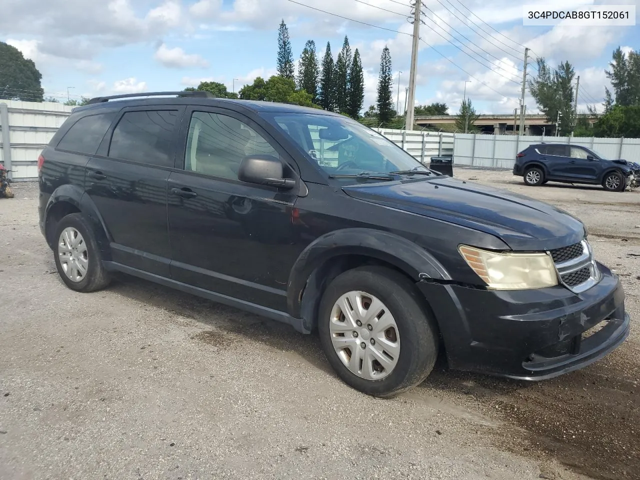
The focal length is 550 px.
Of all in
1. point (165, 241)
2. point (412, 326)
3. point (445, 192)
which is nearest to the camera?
point (412, 326)

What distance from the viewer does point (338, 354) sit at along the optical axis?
3.39 metres

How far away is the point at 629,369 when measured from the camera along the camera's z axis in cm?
374

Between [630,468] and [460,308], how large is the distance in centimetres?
108

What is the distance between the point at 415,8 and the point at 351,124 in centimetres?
2717

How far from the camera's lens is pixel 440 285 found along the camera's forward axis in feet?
9.65

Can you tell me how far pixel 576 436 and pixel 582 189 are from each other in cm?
1847

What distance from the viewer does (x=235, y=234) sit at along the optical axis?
12.6 ft

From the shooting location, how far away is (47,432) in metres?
2.87

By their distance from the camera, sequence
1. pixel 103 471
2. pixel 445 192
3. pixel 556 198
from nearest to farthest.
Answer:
pixel 103 471, pixel 445 192, pixel 556 198

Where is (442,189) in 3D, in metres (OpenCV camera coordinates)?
(0.84, -0.35, 3.75)

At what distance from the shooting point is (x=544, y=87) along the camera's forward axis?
70.9m

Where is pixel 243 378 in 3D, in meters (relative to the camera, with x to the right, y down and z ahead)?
(-0.49, 0.90, 3.53)

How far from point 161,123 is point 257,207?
1.39 m

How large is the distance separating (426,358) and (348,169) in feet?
4.78

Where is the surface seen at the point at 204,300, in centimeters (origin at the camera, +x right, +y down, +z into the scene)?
(-109, 57, 515)

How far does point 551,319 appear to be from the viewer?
286 cm

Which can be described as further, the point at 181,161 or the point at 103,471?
the point at 181,161

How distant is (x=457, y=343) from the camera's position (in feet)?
9.75

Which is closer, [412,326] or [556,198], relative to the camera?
[412,326]

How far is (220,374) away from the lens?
3.58 meters

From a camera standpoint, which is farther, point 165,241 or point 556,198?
point 556,198

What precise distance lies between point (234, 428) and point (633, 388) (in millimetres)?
2503
